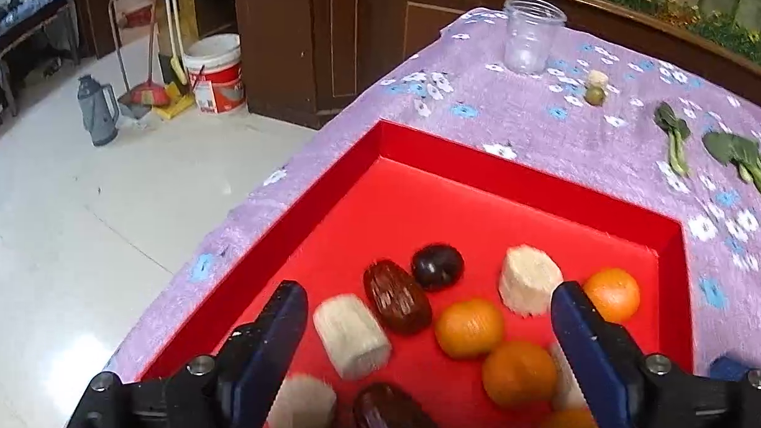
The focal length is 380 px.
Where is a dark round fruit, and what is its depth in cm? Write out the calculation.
Location: (437, 264)
Edge pixels: (427, 246), (447, 286)
Apparent size = sqrt((447 - 427)**2 + (286 - 246)**2) = 45 px
True size ~ 2.5 cm
Distance = focal length * true size / apparent size = 380 * 2.5 / 45 = 21.1 cm
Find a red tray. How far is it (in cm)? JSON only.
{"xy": [405, 189], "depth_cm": 27.1}
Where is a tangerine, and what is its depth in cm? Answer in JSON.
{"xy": [519, 374], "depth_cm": 14.9}
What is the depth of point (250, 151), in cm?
146.8
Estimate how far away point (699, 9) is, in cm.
102.1
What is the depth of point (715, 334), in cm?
19.2
